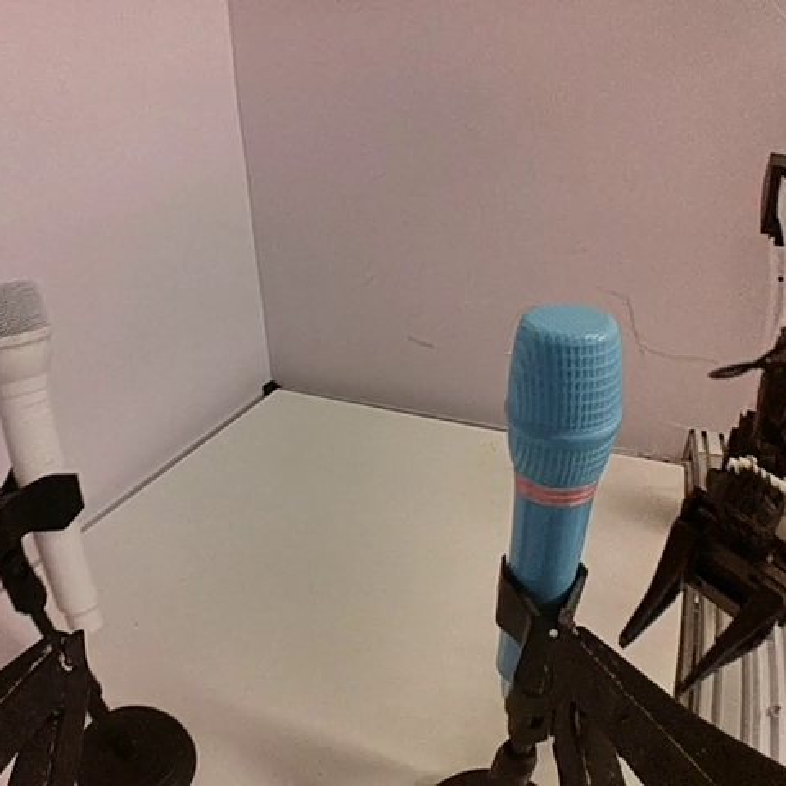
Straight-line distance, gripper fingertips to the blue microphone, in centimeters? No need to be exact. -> 13
